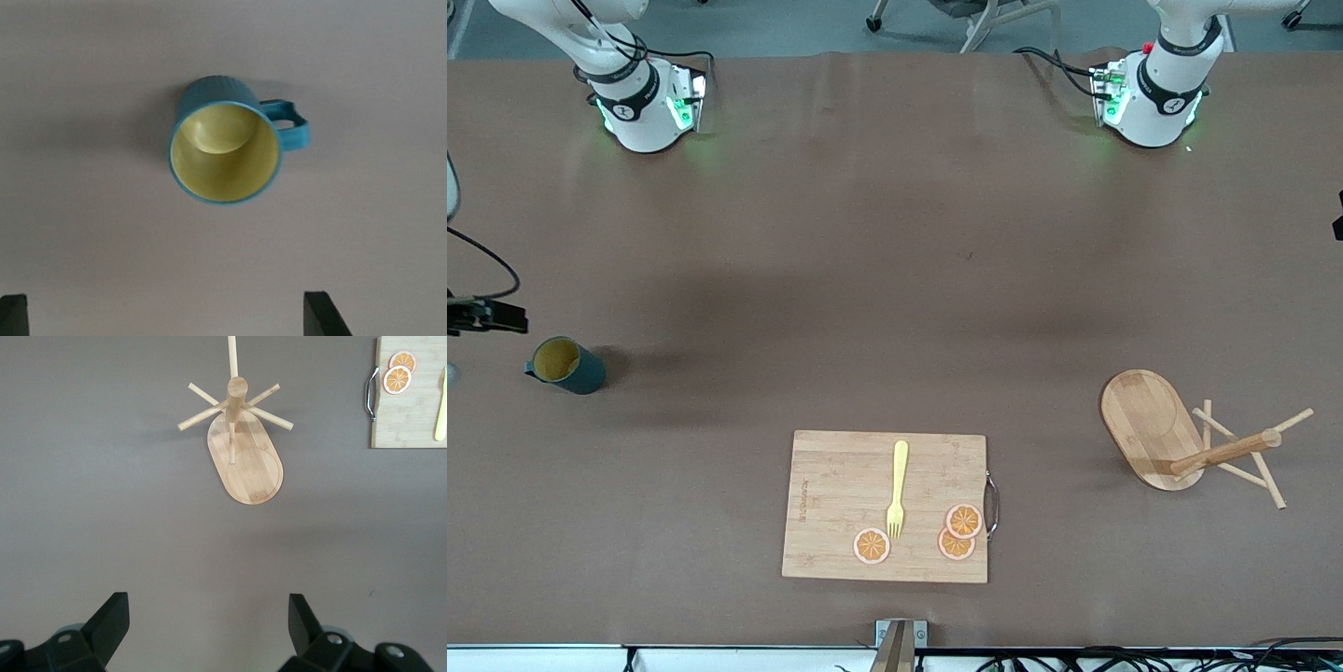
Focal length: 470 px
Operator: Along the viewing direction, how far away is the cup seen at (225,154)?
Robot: 432 millimeters.
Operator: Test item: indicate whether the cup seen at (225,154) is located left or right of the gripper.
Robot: Right.
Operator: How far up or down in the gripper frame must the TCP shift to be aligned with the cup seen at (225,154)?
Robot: 5 millimeters up.
